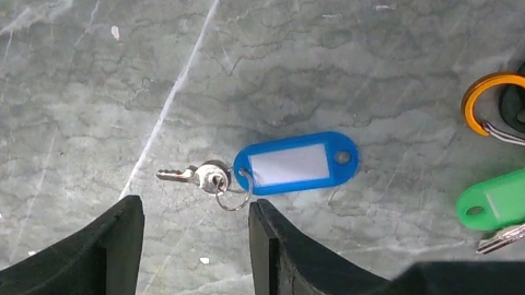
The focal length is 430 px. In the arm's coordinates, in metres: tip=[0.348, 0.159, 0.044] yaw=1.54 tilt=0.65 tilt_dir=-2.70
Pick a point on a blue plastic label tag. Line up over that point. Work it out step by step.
Blue plastic label tag: pixel (292, 163)
Going straight down, the gripper lands at: (229, 172)
Error right in the image ≈ 0.026 m
Error up in the image ≈ 0.007 m
Image right, in the arm's axes = (cos(yaw), sin(yaw)) = (cos(1.54), sin(1.54)) = (0.031, 1.000)
Image up, in the arm's axes = (-sin(yaw), cos(yaw)) = (-1.000, 0.031)
Move = error right * image right + error up * image up = 0.026 * (0.031, 1.000) + 0.007 * (-1.000, 0.031) = (-0.006, 0.026) m
New position = tip + move = (0.348, 0.159) + (-0.006, 0.026) = (0.342, 0.185) m
Length of the move = sqrt((-0.006)^2 + 0.026^2) = 0.027 m
Lined up to begin with (within 0.02 m)? 0.027 >= 0.02, so no
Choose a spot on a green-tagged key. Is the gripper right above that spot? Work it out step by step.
Green-tagged key: pixel (512, 200)
Going straight down, the gripper lands at: (229, 172)
Error right in the image ≈ 0.101 m
Error up in the image ≈ 0.003 m
Image right, in the arm's axes = (cos(yaw), sin(yaw)) = (cos(1.54), sin(1.54)) = (0.031, 1.000)
Image up, in the arm's axes = (-sin(yaw), cos(yaw)) = (-1.000, 0.031)
Move = error right * image right + error up * image up = 0.101 * (0.031, 1.000) + 0.003 * (-1.000, 0.031) = (0.000, 0.101) m
New position = tip + move = (0.348, 0.159) + (0.000, 0.101) = (0.348, 0.260) m
Length of the move = sqrt(0.000^2 + 0.101^2) = 0.101 m
Lined up (within 0.02 m)? 0.101 >= 0.02, so no
